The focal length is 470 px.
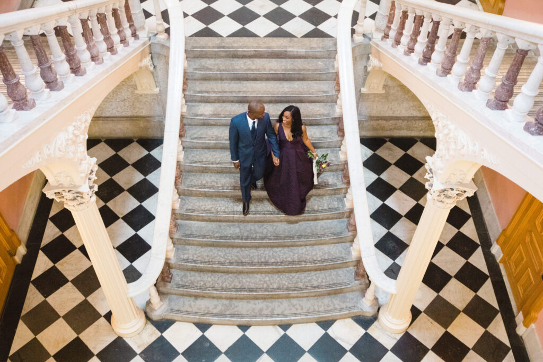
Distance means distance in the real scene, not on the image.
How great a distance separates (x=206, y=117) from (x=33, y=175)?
2.81 metres

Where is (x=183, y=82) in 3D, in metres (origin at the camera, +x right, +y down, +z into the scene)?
(-1.11, -1.23, 5.92)

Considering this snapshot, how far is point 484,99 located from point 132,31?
160 inches

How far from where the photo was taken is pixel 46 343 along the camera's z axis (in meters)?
5.39

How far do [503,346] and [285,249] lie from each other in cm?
273

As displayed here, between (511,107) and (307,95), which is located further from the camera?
(307,95)

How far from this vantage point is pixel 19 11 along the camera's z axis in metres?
3.14

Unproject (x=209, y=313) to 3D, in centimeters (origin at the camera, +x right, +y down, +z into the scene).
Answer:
(-72, 155, 553)

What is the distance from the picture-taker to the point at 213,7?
712cm

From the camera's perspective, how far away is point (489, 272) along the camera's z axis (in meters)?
6.11

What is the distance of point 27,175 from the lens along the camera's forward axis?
259 inches

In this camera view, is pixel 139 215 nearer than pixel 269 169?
No

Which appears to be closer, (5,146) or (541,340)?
(5,146)

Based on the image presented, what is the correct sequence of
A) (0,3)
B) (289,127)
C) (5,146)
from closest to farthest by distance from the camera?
(5,146), (289,127), (0,3)

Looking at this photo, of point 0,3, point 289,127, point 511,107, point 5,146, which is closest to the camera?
point 5,146

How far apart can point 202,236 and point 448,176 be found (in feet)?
9.72

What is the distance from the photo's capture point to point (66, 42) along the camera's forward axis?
375 centimetres

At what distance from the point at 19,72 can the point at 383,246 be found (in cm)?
470

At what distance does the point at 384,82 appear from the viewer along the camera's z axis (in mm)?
6758

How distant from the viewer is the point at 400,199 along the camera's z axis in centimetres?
686

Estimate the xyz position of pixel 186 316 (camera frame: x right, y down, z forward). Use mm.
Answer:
(-984, 1573, 5500)

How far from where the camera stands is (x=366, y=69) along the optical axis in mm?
6359

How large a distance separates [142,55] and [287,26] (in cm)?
215
